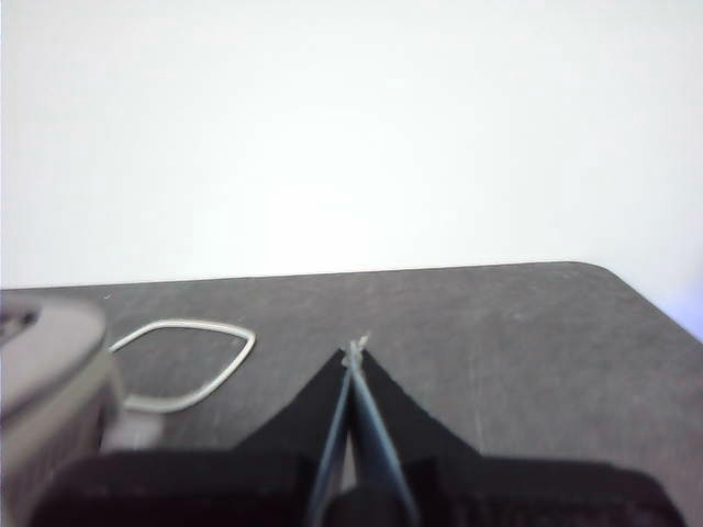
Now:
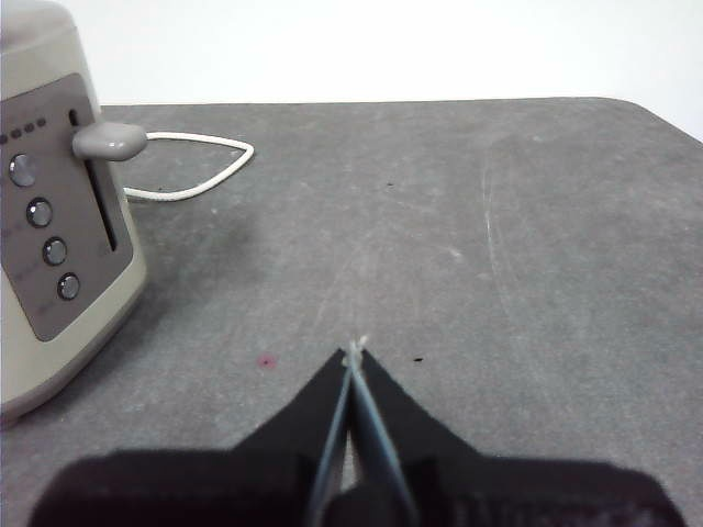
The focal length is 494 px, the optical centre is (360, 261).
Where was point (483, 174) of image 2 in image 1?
[471, 363]
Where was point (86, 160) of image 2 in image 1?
hidden
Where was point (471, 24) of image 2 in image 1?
[450, 206]
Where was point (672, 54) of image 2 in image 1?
[635, 223]
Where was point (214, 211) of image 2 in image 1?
[217, 421]
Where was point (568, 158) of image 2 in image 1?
[549, 341]
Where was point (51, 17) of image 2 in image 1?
[84, 337]
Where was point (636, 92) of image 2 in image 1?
[606, 255]
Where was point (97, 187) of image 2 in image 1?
hidden
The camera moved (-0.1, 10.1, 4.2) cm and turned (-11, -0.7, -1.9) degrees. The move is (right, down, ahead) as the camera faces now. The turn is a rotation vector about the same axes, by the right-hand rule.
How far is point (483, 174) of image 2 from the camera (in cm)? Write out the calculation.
In image 1: (471, 363)
Lens distortion: small
Without the rotation = (471, 363) rotated by (11, 0.7, 1.9) degrees = (473, 271)
Disparity in y = 271 - 174 = 97 px
Pixels from centre = 271 - 261 = 10 px
Depth = (focal length * move down - pixels from centre * move ahead) / disparity = (494 * 10.1 - 10 * 4.2) / 97 = (4989.4 - 42) / 97 = 4947.4 / 97 = 51.0 cm
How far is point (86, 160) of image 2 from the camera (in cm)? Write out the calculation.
In image 1: hidden, so can't triangulate
Depth by eye: about 25.5 cm
